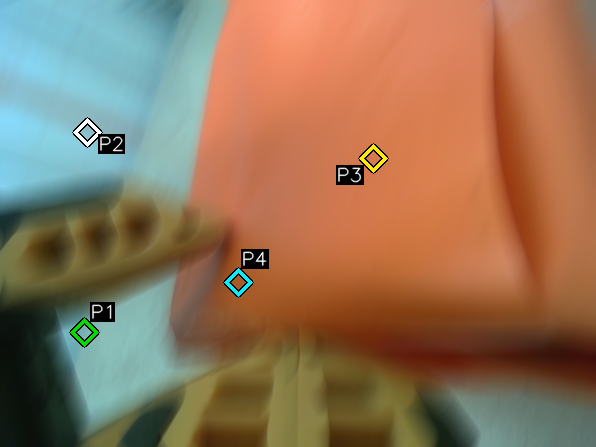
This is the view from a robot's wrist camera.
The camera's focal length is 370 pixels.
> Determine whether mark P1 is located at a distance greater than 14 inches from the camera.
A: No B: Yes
B
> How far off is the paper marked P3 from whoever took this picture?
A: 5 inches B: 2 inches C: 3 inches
C
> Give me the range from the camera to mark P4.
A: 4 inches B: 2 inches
A
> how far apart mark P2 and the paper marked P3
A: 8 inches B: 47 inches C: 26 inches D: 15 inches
C
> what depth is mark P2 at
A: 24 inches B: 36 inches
A
